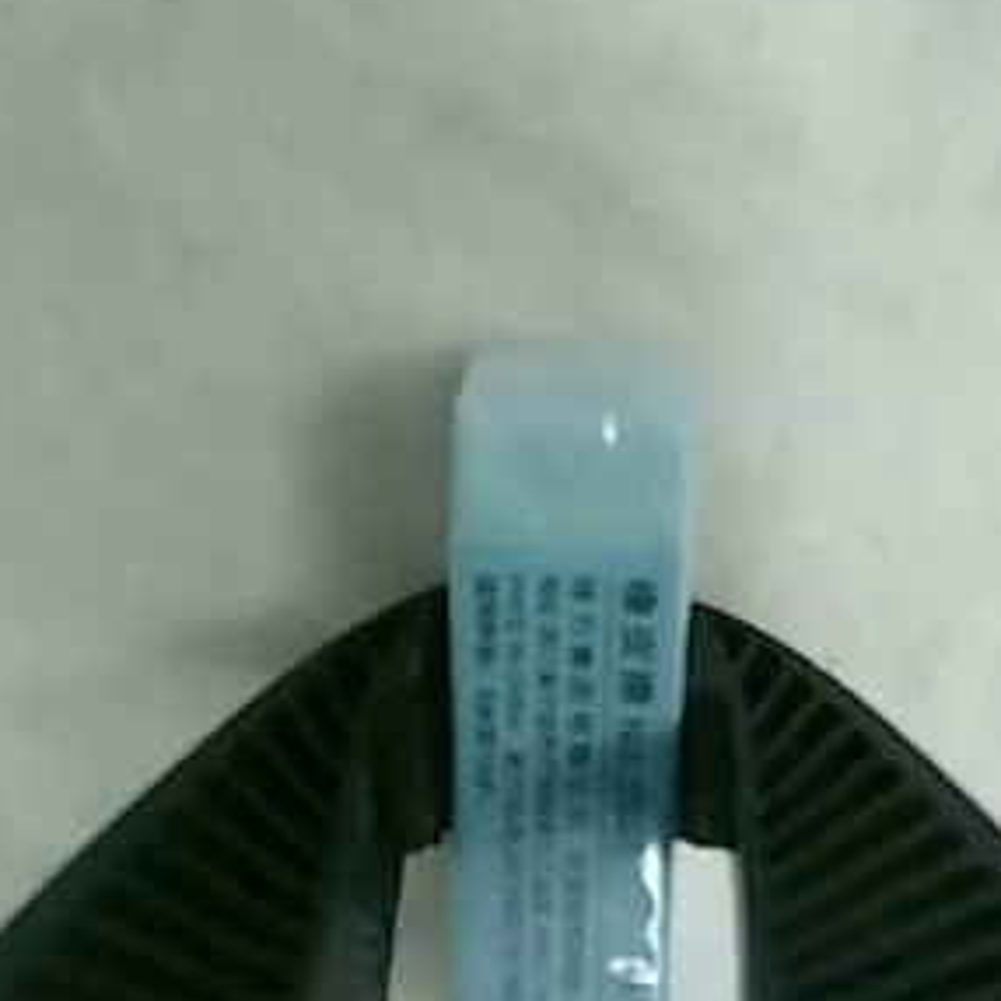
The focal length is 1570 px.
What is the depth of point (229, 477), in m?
0.121
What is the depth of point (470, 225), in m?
0.117
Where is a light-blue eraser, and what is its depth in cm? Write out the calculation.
Pixel: (572, 820)
Opposite edges: (453, 763), (677, 763)
Apparent size = 677 - 453 = 224 px
Physical size ≈ 1.6 cm
Depth = focal length · physical size / apparent size = 1570 · 1.6 / 224 = 11.2 cm
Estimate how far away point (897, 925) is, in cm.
9.3
